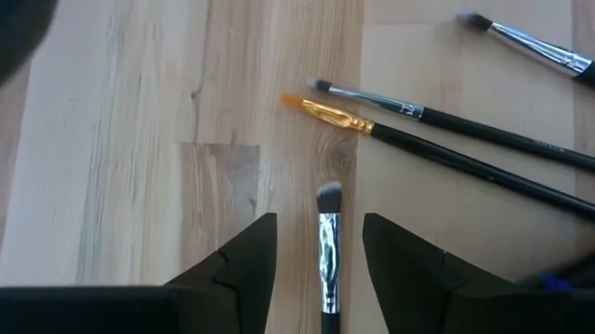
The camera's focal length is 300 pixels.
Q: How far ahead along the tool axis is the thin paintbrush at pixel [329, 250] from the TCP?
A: 1.3 cm
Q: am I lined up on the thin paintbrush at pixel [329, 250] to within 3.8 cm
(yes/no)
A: Yes
